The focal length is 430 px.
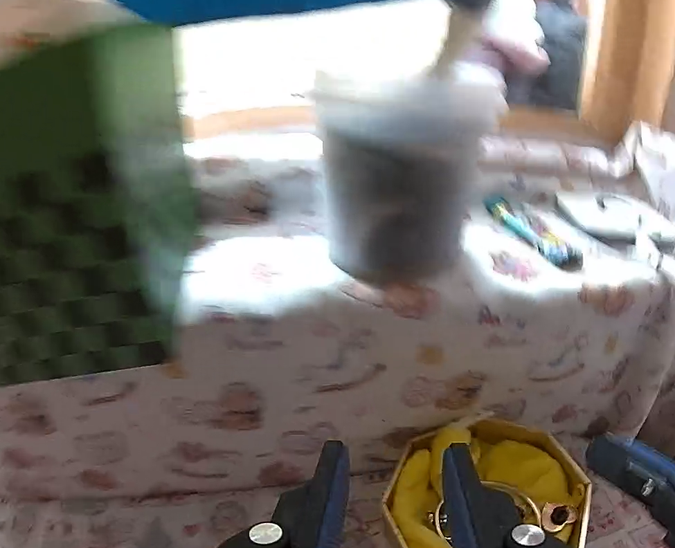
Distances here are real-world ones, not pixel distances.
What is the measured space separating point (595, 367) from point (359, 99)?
219mm

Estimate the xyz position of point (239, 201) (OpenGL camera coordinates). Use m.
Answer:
(-0.064, 0.048, -0.268)

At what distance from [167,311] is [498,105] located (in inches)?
6.70

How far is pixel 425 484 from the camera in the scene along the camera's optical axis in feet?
0.756

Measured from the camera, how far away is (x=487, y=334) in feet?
0.677

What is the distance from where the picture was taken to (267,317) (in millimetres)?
191

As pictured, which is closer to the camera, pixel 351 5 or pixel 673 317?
pixel 351 5

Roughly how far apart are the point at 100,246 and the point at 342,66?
4.50 inches

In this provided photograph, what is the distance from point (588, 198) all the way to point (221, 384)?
28.1 cm

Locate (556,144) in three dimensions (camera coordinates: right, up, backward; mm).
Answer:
(173, 112, -303)

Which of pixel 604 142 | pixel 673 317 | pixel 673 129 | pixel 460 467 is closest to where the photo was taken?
pixel 460 467

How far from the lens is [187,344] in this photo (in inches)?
7.38

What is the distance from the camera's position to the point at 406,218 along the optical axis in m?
0.195

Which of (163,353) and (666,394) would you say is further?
(666,394)

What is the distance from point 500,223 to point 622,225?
0.290 ft

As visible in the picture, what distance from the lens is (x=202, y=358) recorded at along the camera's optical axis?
192mm

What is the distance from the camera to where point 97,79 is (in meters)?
0.102

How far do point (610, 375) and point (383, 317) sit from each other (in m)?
0.187

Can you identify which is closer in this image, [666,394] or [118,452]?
[118,452]

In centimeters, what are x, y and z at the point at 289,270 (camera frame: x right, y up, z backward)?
(-2.4, 0.2, -21.5)

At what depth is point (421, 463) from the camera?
0.750ft

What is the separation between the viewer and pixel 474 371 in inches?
8.90

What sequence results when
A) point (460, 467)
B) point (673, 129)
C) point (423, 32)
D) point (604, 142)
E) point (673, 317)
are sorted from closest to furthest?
point (460, 467)
point (423, 32)
point (673, 317)
point (673, 129)
point (604, 142)
